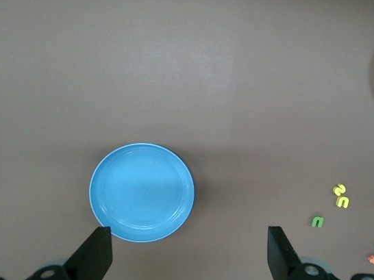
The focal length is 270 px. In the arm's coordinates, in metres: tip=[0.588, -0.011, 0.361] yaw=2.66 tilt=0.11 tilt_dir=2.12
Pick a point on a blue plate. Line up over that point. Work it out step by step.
Blue plate: at (142, 192)
Where the gripper would land: (184, 136)
Offset right in the picture ≈ -0.088 m
Offset up in the picture ≈ -0.108 m
Picture right, in the arm's axes = (cos(yaw), sin(yaw)) = (cos(2.66), sin(2.66)) = (-0.886, 0.463)
Picture up, in the arm's axes = (-sin(yaw), cos(yaw)) = (-0.463, -0.886)
Move = offset right × picture right + offset up × picture up = -0.088 × (-0.886, 0.463) + (-0.108) × (-0.463, -0.886) = (0.128, 0.055) m
New position = tip + move = (0.588, -0.011) + (0.128, 0.055) = (0.716, 0.044) m
Distance to move = √(0.128² + 0.055²) = 0.139 m
Lined up before the move (within 0.02 m)? 0.139 ≥ 0.02, so no
